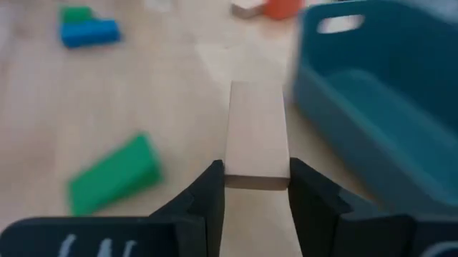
Question: Please tell me how long the green block at (x=126, y=171) is. Report lengths in inches. Number only.
Answer: 2.4

Question: Can the hand, opened 0.48 inches, get around the plain tan block at (x=256, y=161)?
Answer: nope

Question: The green block at (x=126, y=171) width in inches? Number only.
Answer: 1.1

